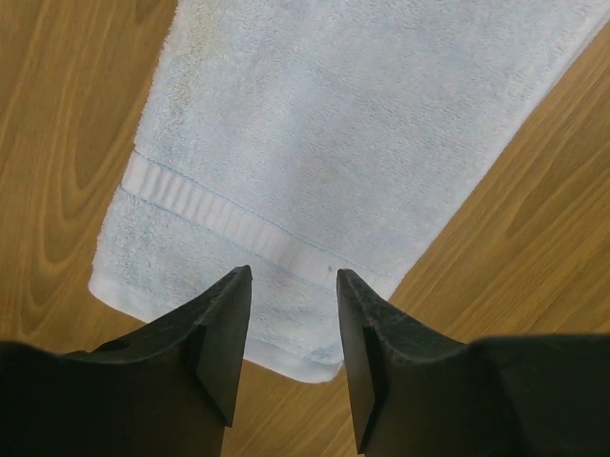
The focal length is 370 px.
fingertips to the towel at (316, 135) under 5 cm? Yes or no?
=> no
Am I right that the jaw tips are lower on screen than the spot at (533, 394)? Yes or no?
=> no
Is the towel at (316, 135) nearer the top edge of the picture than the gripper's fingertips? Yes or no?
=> yes
